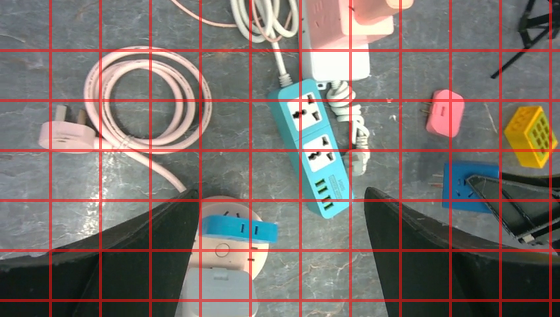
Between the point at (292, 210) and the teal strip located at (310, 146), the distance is 8.7 centimetres.
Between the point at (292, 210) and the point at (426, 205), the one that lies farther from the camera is the point at (426, 205).
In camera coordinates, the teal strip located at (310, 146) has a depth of 31.4 centimetres.
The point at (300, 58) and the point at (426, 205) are 30.2 centimetres apart.
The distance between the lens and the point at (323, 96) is 34.9 centimetres.
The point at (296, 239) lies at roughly 35.6 centimetres from the camera.
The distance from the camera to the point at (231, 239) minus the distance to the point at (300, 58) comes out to -5.8 centimetres.
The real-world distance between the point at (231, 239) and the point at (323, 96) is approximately 19.8 centimetres.
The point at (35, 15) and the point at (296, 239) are 33.3 centimetres apart.
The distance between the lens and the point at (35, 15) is 23.2 centimetres.
